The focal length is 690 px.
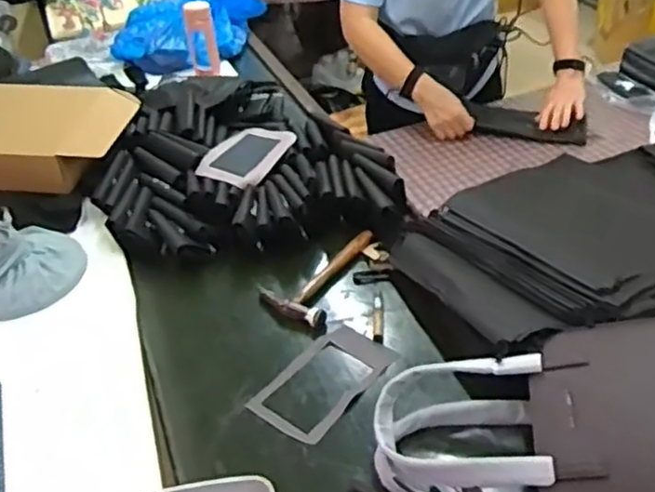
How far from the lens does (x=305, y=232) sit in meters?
1.201

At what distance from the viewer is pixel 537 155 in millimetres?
1339

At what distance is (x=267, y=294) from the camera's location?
1.107m

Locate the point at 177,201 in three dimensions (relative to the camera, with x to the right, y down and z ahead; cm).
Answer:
(-26.8, -8.0, 124.2)

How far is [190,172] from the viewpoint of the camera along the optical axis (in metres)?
1.294

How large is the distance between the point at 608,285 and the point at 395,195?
408mm

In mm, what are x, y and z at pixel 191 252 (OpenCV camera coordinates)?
(-233, 11, 1192)

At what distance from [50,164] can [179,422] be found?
605mm

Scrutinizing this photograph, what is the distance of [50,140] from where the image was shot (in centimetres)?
143.0

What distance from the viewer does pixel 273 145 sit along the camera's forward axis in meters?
1.358

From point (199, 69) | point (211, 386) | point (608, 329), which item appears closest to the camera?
point (608, 329)

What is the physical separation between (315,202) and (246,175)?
0.160 meters

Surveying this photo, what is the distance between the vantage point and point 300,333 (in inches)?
42.12

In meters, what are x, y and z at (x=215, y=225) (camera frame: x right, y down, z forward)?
(-0.195, -0.036, 1.208)

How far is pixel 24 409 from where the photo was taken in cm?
96.4

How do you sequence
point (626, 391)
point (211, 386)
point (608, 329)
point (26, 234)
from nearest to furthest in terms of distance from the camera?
1. point (626, 391)
2. point (608, 329)
3. point (211, 386)
4. point (26, 234)

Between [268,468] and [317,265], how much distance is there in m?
0.423

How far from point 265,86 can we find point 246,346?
0.803m

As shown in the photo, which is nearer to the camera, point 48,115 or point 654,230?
point 654,230

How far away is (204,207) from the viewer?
122.8 cm

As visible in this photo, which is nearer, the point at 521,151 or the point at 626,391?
the point at 626,391

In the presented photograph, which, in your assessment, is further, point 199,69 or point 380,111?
point 199,69

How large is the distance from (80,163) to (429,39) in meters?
0.758
